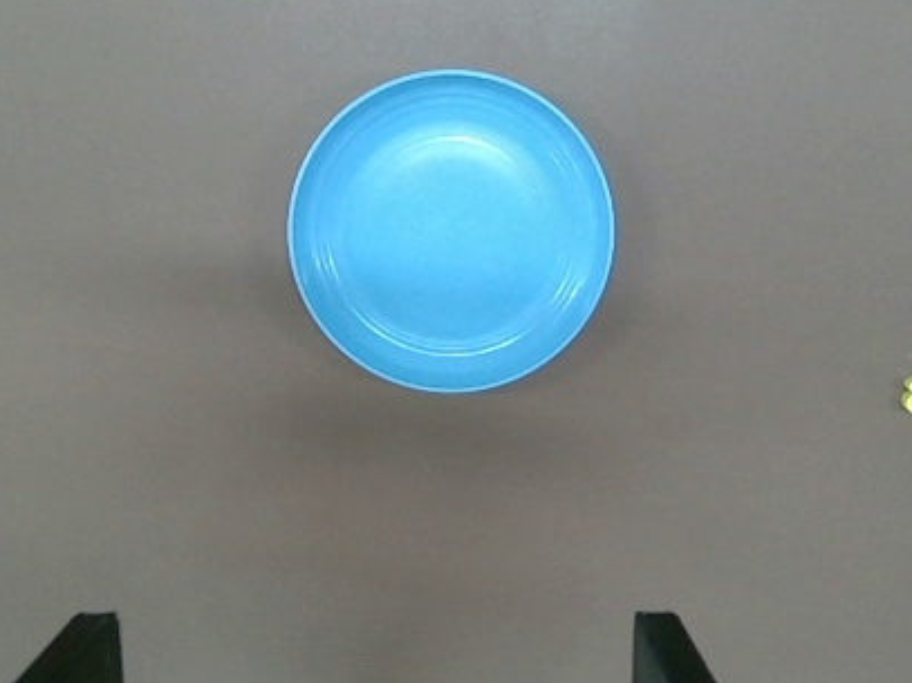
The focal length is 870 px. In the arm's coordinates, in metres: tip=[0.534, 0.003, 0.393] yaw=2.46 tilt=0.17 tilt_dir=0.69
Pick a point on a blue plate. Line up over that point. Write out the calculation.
Blue plate: pixel (451, 213)
Spot straight below the gripper: (438, 243)
Error right in the image ≈ 0.008 m
Error up in the image ≈ 0.019 m
Image right, in the arm's axes = (cos(yaw), sin(yaw)) = (cos(2.46), sin(2.46)) = (-0.777, 0.630)
Image up, in the arm's axes = (-sin(yaw), cos(yaw)) = (-0.630, -0.777)
Move = error right * image right + error up * image up = 0.008 * (-0.777, 0.630) + 0.019 * (-0.630, -0.777) = (-0.018, -0.010) m
Goal = tip + move = (0.534, 0.003) + (-0.018, -0.010) = (0.516, -0.007) m
Distance to move = sqrt((-0.018)^2 + (-0.010)^2) = 0.021 m
Lined up before moving (within 0.02 m)? 0.021 >= 0.02, so no
